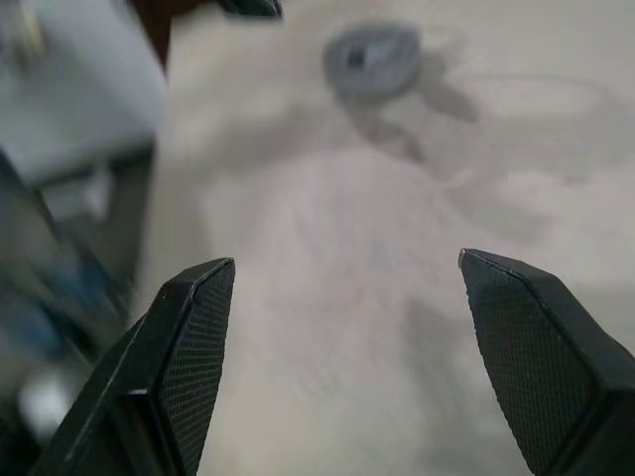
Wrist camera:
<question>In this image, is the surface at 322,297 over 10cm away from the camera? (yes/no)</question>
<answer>Yes</answer>
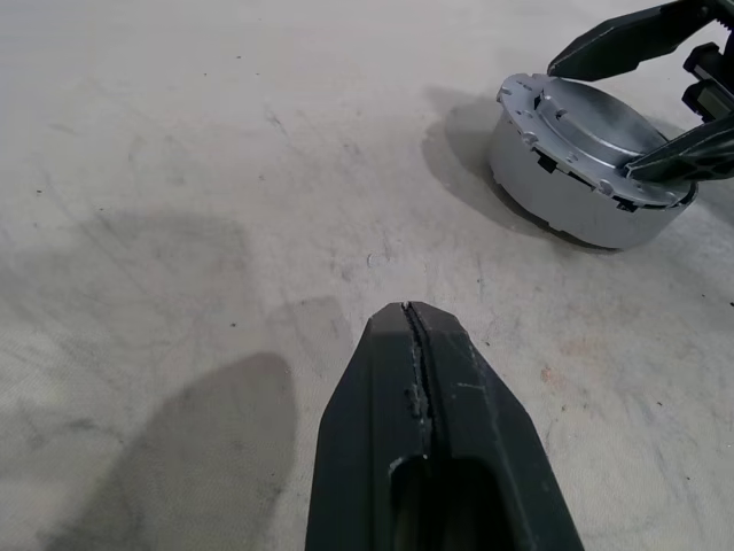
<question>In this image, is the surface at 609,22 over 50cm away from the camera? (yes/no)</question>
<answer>No</answer>
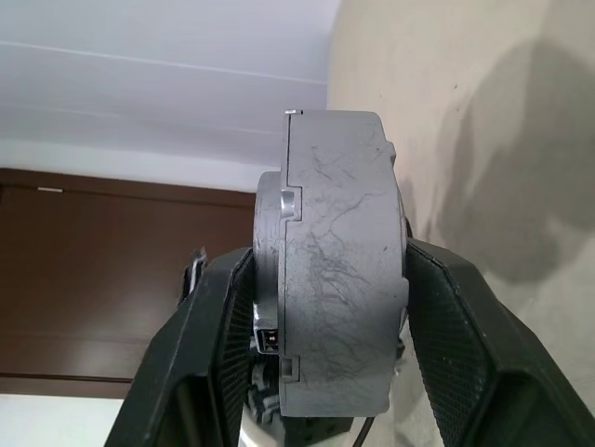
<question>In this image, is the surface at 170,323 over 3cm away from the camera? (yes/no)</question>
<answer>Yes</answer>
